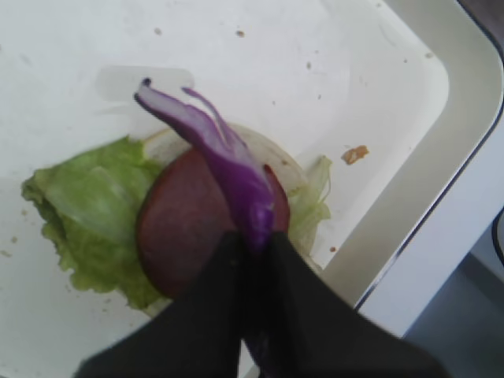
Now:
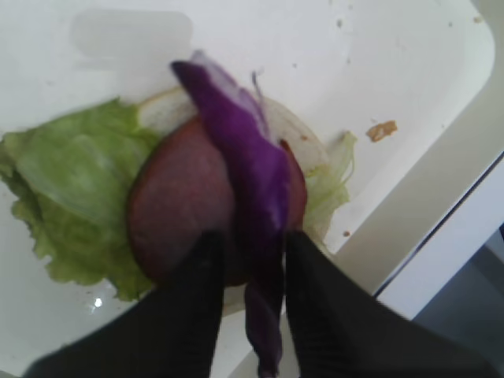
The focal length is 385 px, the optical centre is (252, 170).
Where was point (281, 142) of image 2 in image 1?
[264, 166]
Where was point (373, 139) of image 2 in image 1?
[348, 162]
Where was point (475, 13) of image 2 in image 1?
[427, 50]
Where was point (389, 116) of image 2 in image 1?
[360, 142]
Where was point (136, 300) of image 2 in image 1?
[145, 309]
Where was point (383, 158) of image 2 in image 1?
[359, 179]
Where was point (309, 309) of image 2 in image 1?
on the gripper
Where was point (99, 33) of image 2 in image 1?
[111, 85]
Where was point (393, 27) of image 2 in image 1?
[356, 68]
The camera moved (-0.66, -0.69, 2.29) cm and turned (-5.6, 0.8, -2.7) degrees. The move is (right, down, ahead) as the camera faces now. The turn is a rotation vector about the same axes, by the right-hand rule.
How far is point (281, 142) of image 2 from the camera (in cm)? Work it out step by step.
Match in image 1: (264, 166)
Lens distortion: small
Corrected for the turn = (264, 166) rotated by (5.6, -0.8, 2.7) degrees = (260, 129)
Parallax in x = 260 - 281 = -21 px
Pixels from centre = 260 - 252 = 8 px
Depth = (focal length * move right - pixels from centre * move ahead) / parallax = (385 * (-0.66) - 8 * 2.29) / (-21) = (-254.1 - 18.32) / (-21) = -272.42 / (-21) = 13.0 cm
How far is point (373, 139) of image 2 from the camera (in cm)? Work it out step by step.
Match in image 1: (348, 162)
Lens distortion: small
Corrected for the turn = (348, 162) rotated by (5.6, -0.8, 2.7) degrees = (344, 129)
Parallax in x = 344 - 373 = -29 px
Pixels from centre = 344 - 252 = 92 px
Depth = (focal length * move right - pixels from centre * move ahead) / parallax = (385 * (-0.66) - 92 * 2.29) / (-29) = (-254.1 - 210.68) / (-29) = -464.78 / (-29) = 16.0 cm
